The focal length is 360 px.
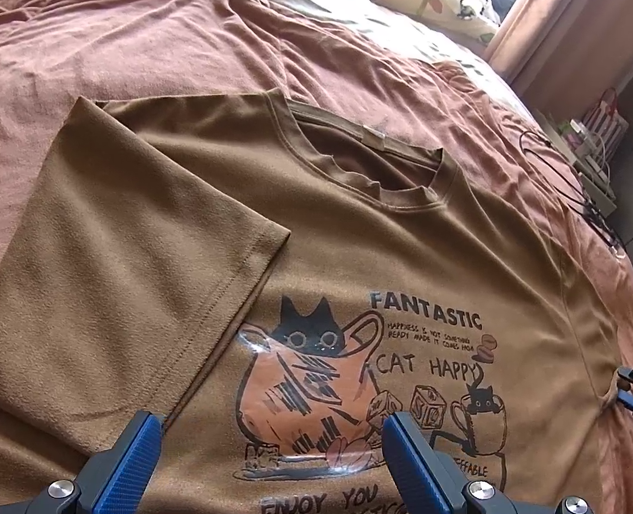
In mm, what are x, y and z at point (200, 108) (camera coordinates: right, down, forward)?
(-93, -130, 282)

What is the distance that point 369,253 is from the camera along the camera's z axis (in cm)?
27.1

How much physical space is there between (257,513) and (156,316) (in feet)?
0.380

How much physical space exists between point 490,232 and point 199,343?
305mm

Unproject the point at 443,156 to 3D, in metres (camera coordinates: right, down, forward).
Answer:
(0.134, -0.109, 0.359)

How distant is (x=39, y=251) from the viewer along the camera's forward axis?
16.9cm

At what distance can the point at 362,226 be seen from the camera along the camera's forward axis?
0.913 ft

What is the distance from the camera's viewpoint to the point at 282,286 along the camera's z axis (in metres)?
0.225

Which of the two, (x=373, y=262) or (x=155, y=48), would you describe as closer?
(x=373, y=262)

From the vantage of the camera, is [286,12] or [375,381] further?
[286,12]

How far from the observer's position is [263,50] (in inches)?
15.72

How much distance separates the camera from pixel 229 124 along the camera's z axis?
0.936 feet

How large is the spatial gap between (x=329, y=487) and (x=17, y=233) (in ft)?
0.770

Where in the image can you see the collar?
(372, 158)

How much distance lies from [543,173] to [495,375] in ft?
1.627

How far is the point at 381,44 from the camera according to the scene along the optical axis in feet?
2.107

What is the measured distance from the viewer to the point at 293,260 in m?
0.243

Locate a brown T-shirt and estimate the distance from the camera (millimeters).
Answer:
[383, 240], 282 millimeters
